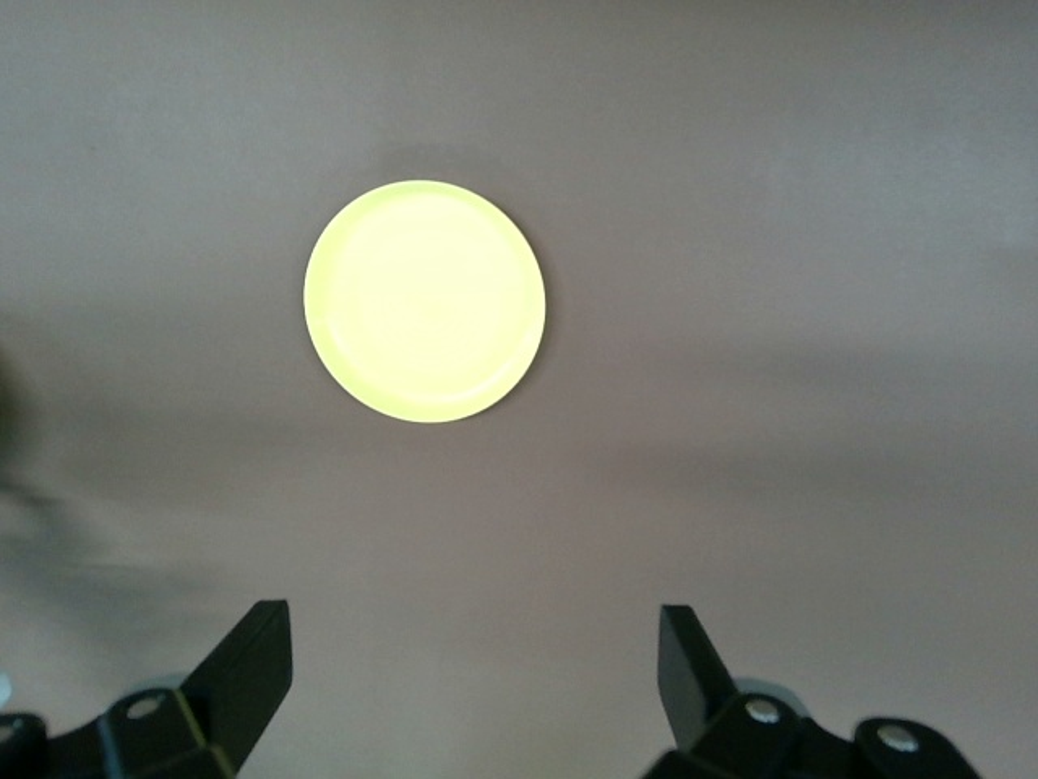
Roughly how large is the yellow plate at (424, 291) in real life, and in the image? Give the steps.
Physical size ~ 18.5 cm
Edges: (424, 180), (424, 421)
Size in pixels = 421 - 180 = 241 px
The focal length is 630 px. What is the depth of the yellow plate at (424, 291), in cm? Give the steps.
Distance from the camera = focal length * physical size / size in pixels = 630 * 18.5 / 241 = 48.4 cm
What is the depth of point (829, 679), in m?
0.568
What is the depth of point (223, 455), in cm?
53.3
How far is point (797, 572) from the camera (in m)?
0.543
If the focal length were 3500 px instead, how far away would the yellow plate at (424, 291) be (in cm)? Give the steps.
Distance from the camera = focal length * physical size / size in pixels = 3500 * 18.5 / 241 = 268.7 cm
